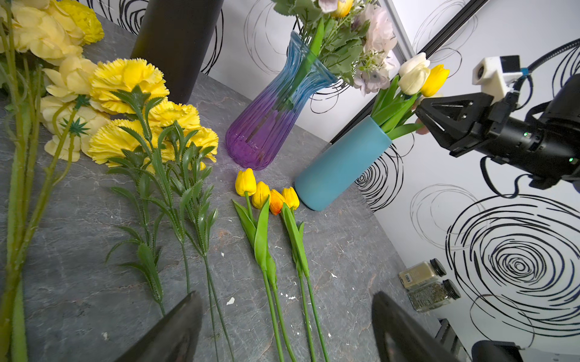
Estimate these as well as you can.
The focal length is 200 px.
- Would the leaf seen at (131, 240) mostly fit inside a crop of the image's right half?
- no
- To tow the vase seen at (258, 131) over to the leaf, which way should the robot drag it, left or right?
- left
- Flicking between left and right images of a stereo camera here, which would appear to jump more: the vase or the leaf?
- the leaf
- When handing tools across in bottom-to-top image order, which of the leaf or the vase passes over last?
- the vase
